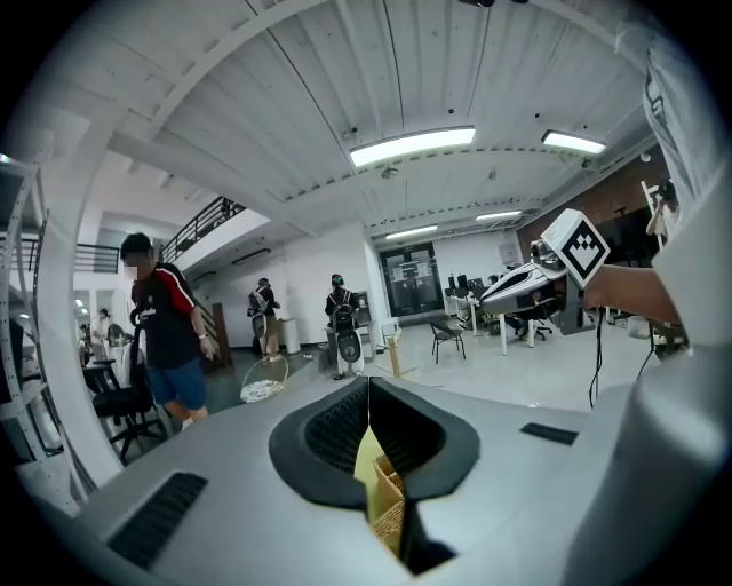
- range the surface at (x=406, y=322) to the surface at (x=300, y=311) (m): 2.85
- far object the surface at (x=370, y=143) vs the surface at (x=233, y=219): surface at (x=233, y=219)
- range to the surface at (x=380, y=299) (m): 3.99
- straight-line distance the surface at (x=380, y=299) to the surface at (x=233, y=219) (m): 3.46
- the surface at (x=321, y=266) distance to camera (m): 3.54
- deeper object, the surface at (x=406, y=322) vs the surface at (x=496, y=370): surface at (x=406, y=322)
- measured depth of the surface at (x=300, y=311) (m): 3.65
